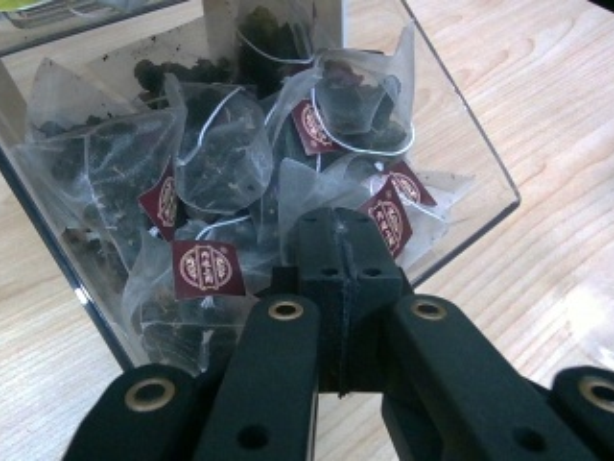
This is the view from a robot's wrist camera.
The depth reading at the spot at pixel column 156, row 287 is 110 millimeters.
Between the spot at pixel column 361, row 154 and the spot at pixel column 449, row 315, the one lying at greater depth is the spot at pixel column 361, row 154.
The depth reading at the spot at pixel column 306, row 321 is 72 millimeters.
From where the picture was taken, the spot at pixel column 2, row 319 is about 180 millimeters away.
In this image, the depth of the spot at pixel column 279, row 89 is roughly 146 millimeters.
